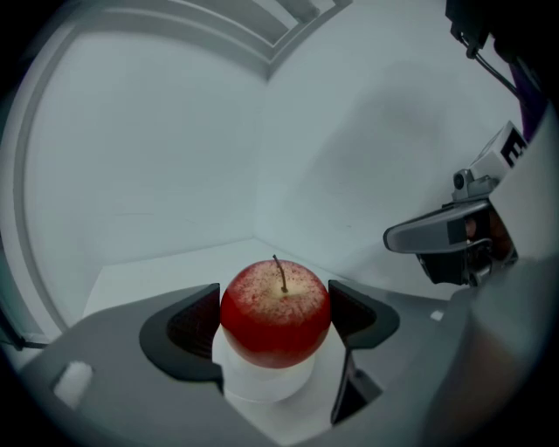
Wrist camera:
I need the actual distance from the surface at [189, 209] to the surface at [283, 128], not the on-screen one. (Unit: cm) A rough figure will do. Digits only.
47
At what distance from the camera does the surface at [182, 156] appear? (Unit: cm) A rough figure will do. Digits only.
34
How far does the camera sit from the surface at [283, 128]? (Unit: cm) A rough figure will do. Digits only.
47
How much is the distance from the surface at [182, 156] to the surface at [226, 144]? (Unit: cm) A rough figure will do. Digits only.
17
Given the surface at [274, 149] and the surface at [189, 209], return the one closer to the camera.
surface at [189, 209]
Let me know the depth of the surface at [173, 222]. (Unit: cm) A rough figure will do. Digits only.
36
